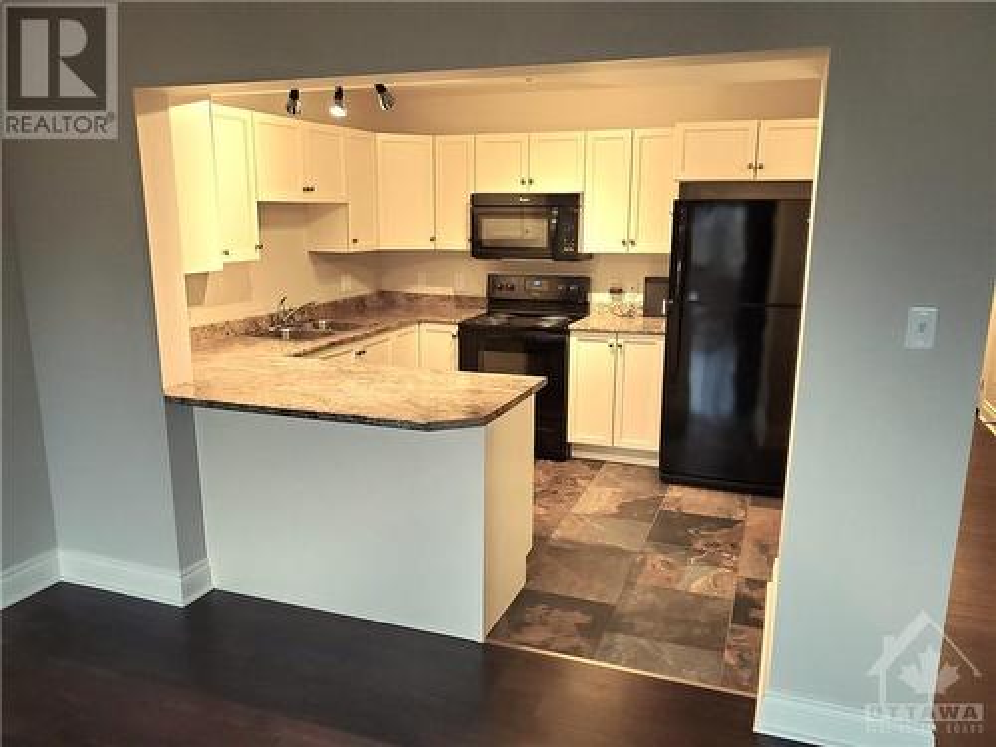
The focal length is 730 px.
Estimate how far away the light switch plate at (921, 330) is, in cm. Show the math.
Endpoints: (921, 306), (921, 349)
Actual size ≈ 11.6 cm
Apparent size = 349 - 306 = 43 px
Distance = focal length · actual size / apparent size = 730 · 11.6 / 43 = 196.9 cm
